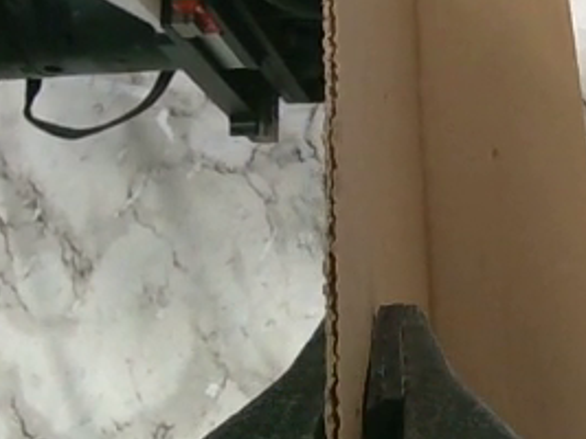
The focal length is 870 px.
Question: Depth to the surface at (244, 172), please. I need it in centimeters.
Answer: Roughly 39.2 cm.

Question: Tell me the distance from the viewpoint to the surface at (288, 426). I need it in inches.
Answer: Roughly 3.6 in.

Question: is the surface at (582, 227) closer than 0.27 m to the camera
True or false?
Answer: True.

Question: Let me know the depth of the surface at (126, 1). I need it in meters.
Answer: Roughly 0.235 m.

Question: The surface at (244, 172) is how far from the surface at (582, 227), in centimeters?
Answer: Roughly 20.7 cm.

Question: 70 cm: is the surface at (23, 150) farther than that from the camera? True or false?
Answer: False.

